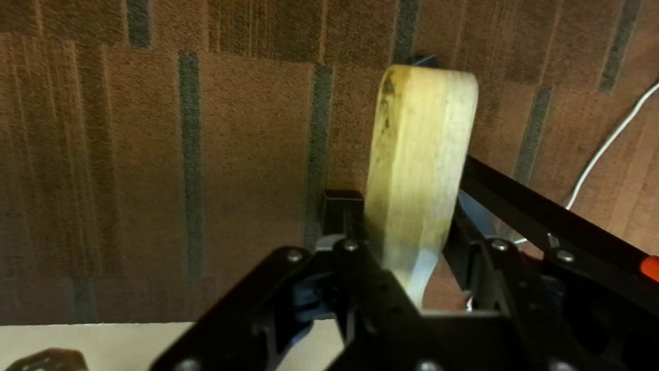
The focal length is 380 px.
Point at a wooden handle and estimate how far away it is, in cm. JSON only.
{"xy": [426, 96], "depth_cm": 12.8}
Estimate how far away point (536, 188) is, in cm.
113.2
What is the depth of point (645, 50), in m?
1.028
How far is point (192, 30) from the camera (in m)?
0.869
